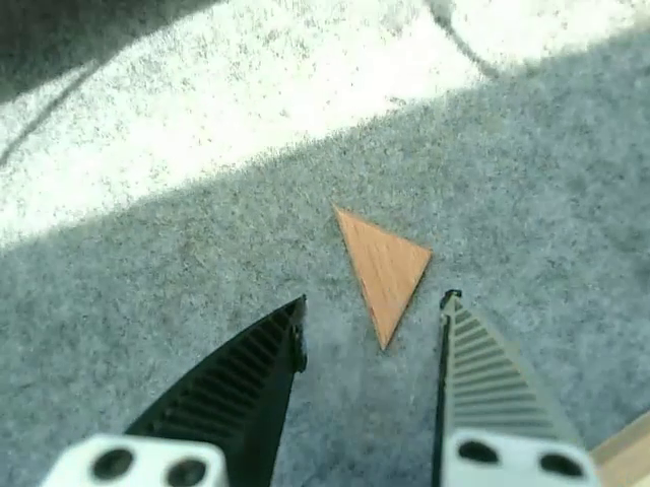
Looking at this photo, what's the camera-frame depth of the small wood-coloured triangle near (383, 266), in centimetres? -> 15.3 cm
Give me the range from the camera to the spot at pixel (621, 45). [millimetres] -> 144 mm
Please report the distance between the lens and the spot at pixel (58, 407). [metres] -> 0.179 m
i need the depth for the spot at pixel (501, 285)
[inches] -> 5.9 in
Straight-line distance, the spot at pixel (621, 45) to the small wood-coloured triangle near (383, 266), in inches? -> 4.0 in
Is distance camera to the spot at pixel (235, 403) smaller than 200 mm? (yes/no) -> yes
